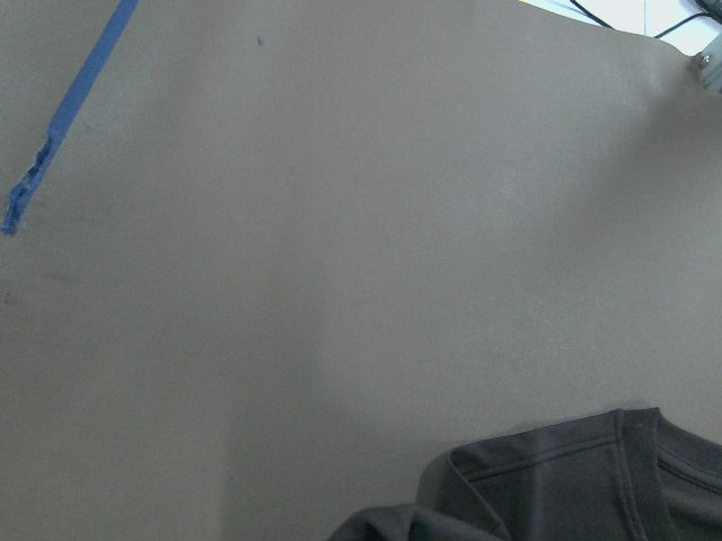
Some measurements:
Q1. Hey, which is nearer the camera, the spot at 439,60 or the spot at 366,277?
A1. spot at 366,277

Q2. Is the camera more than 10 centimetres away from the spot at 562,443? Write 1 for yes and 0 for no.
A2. 1

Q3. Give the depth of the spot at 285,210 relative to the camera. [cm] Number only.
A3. 27.3

